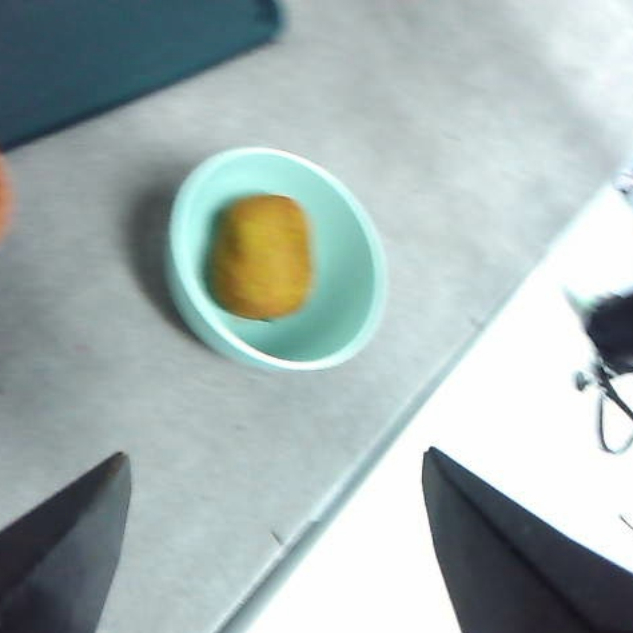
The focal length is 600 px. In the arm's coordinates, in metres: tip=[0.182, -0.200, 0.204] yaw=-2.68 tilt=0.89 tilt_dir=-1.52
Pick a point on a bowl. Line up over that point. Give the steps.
Bowl: pixel (355, 287)
Spot straight below the gripper: (101, 543)
Offset right in the picture ≈ 0.114 m
Offset up in the picture ≈ 0.132 m
Picture right, in the arm's axes = (cos(yaw), sin(yaw)) = (cos(-2.68), sin(-2.68)) = (-0.895, -0.445)
Picture up, in the arm's axes = (-sin(yaw), cos(yaw)) = (0.445, -0.895)
Move = offset right × picture right + offset up × picture up = 0.114 × (-0.895, -0.445) + 0.132 × (0.445, -0.895) = (-0.043, -0.169) m
Target = tip + move = (0.182, -0.200) + (-0.043, -0.169) = (0.139, -0.369) m
Distance to move = √((-0.043)² + (-0.169)²) = 0.174 m
Lined up to begin with (within 0.02 m)? 0.174 ≥ 0.02, so no
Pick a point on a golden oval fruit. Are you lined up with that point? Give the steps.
Golden oval fruit: pixel (262, 255)
Spot straight below the gripper: (101, 543)
Offset right in the picture ≈ 0.057 m
Offset up in the picture ≈ 0.139 m
Picture right, in the arm's axes = (cos(yaw), sin(yaw)) = (cos(-2.68), sin(-2.68)) = (-0.895, -0.445)
Picture up, in the arm's axes = (-sin(yaw), cos(yaw)) = (0.445, -0.895)
Move = offset right × picture right + offset up × picture up = 0.057 × (-0.895, -0.445) + 0.139 × (0.445, -0.895) = (0.011, -0.150) m
Target = tip + move = (0.182, -0.200) + (0.011, -0.150) = (0.193, -0.350) m
Distance to move = √(0.011² + (-0.150)²) = 0.150 m
Lined up (within 0.02 m)? 0.150 ≥ 0.02, so no
